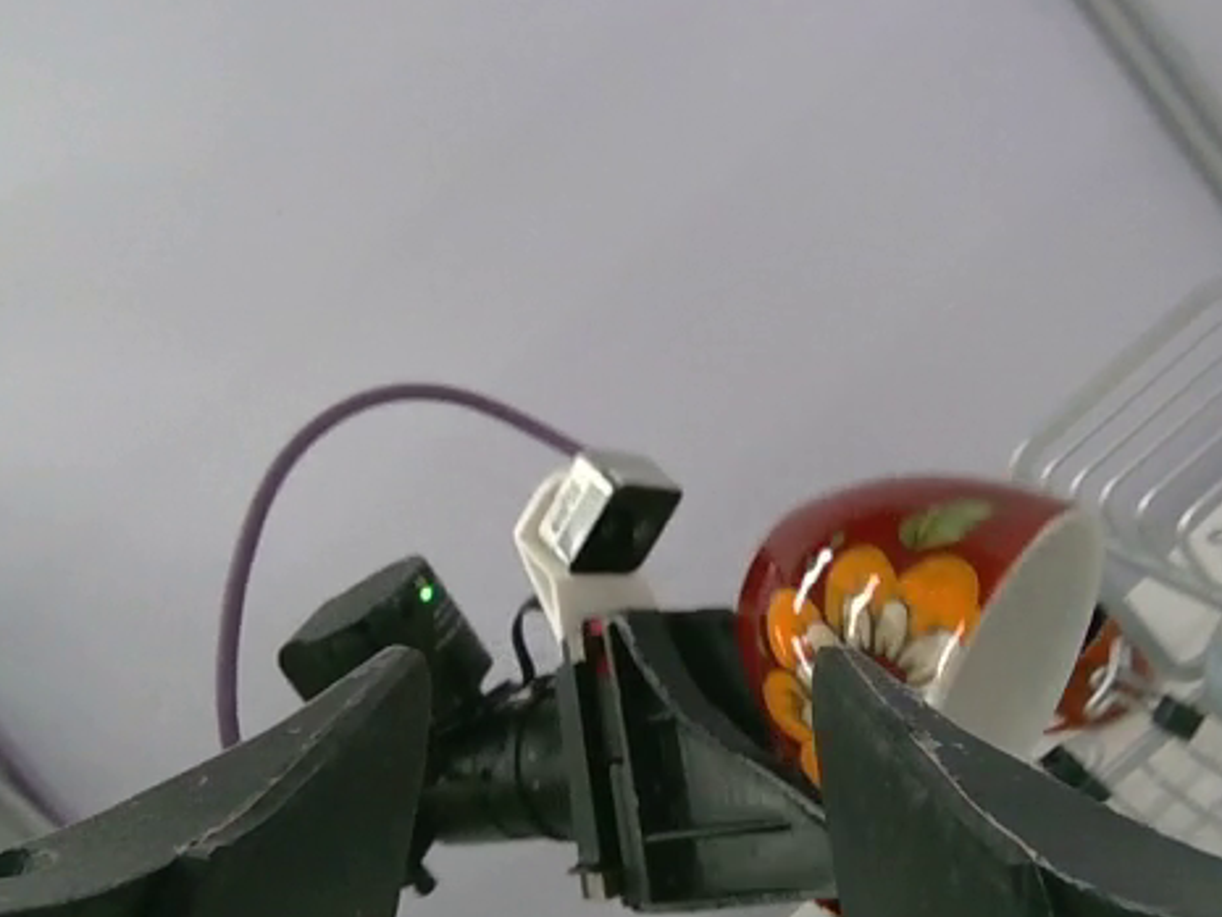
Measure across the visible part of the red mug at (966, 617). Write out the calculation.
True span ≈ 10.3 cm
Edges: (739, 646), (1097, 601)
Span in pixels = √((1097 − 739)² + (646 − 601)²) = 361 px
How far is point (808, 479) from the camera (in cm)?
80.8
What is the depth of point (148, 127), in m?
0.717
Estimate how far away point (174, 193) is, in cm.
72.5
